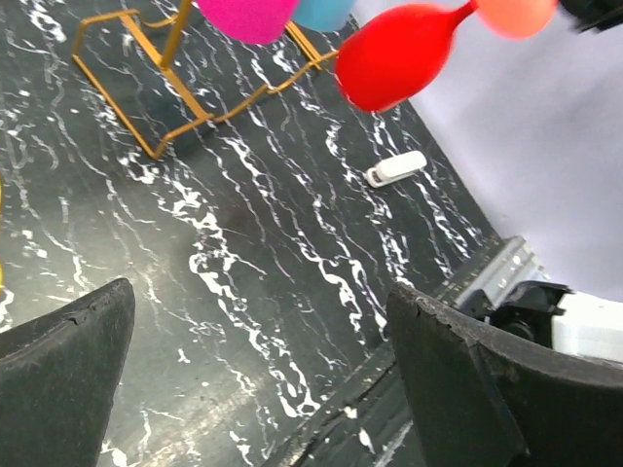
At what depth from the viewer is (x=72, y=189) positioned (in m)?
0.40

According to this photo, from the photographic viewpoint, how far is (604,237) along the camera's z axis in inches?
28.62

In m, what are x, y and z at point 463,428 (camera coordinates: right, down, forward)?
(0.033, 0.043, 0.095)

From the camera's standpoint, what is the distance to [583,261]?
763 millimetres

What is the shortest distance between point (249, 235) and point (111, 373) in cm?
37.7

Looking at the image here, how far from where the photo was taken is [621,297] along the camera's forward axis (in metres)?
0.75

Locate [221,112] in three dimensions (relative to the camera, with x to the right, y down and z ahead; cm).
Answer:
(-11.7, -15.6, 53.5)

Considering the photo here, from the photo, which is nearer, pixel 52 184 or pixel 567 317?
pixel 52 184

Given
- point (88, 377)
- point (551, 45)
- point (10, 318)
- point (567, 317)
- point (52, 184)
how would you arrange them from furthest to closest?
point (551, 45), point (567, 317), point (52, 184), point (10, 318), point (88, 377)

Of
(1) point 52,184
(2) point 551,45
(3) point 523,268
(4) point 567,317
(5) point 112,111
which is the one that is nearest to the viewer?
(1) point 52,184

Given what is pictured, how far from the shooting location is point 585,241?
29.49 inches

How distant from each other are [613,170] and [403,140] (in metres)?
0.31

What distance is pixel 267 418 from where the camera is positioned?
16.87 inches

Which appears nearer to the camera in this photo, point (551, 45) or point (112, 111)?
point (112, 111)

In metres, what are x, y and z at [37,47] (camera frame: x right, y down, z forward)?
(-0.296, -0.202, 0.423)

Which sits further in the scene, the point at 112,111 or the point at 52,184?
the point at 112,111

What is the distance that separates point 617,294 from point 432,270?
344 millimetres

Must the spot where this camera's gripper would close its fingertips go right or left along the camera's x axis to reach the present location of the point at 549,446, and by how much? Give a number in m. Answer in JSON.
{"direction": "right", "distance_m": 0.055}

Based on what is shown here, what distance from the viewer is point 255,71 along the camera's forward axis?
59.7 cm

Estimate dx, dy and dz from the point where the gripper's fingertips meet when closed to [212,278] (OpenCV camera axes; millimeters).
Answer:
(-89, 30, 301)

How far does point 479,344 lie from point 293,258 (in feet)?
1.42

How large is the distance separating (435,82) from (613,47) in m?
0.26

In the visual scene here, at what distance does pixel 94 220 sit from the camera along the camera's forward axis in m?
0.40

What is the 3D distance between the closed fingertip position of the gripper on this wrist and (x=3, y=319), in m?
0.30

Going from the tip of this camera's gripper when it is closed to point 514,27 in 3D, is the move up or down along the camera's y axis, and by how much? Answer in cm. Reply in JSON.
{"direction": "up", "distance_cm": 15.3}

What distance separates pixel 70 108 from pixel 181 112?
0.413 feet

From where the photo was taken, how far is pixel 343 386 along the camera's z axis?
496 millimetres
